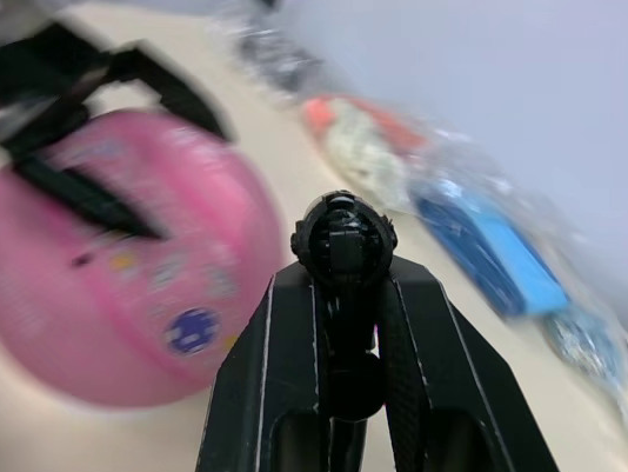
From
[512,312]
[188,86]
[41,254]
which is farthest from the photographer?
[512,312]

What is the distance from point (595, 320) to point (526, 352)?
142 millimetres

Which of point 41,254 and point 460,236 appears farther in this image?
point 460,236

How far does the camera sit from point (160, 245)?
22.1cm

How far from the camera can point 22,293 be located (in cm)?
20.3

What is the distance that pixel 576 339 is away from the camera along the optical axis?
0.55 metres

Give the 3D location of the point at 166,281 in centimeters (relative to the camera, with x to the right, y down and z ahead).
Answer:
(-7.1, 2.2, 21.8)

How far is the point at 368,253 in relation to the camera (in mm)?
85

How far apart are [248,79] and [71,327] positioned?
60.8cm

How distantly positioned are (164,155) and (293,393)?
0.20 metres

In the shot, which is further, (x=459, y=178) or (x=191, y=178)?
(x=459, y=178)

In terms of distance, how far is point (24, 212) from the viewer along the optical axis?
0.693 ft

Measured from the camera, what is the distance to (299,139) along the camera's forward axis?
66.4cm

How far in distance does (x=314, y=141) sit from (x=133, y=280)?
49.9 centimetres

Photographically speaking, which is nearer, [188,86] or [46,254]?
[46,254]

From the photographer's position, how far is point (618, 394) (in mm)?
524

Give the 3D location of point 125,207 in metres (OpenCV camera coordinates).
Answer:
(-0.089, -0.013, 0.215)

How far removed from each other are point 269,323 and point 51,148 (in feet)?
0.64

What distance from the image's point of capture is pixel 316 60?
729mm

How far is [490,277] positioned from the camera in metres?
0.56

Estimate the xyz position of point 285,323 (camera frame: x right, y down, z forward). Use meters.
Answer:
(-0.005, 0.014, 0.073)

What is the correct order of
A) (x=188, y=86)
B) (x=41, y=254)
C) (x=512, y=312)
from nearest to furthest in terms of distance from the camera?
(x=41, y=254)
(x=188, y=86)
(x=512, y=312)

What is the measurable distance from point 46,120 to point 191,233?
84mm
